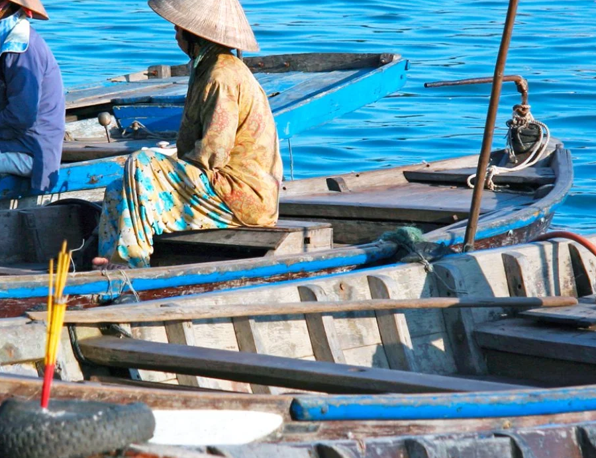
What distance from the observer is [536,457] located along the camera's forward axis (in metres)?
7.27

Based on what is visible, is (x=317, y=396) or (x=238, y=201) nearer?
(x=317, y=396)

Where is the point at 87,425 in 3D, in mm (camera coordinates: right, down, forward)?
(-392, 366, 5390)

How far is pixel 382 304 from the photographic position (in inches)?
379

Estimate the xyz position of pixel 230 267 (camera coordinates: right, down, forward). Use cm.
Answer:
(-25, 14, 1065)

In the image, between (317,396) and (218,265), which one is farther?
(218,265)

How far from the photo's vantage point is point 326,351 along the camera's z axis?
32.3 ft

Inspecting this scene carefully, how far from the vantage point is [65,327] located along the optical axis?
8835mm

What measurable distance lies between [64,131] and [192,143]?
295 centimetres

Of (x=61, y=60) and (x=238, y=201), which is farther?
(x=61, y=60)

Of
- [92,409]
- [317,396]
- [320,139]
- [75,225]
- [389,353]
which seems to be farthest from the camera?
[320,139]

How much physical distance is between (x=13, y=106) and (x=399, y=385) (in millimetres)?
5559

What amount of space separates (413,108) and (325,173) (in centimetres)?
413

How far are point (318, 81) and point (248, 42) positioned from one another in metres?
7.03

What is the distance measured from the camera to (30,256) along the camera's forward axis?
41.4ft

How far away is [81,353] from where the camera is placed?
8.82m

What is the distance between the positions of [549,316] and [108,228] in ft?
6.83

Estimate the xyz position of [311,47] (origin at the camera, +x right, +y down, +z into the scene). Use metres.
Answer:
(0.13, -1.75, 27.77)

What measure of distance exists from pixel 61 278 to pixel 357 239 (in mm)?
7890

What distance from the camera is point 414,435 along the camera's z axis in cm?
726

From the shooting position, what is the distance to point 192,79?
11602mm

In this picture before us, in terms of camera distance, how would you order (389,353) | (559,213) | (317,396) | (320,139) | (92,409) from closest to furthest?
1. (92,409)
2. (317,396)
3. (389,353)
4. (559,213)
5. (320,139)

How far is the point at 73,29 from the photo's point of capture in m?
29.6
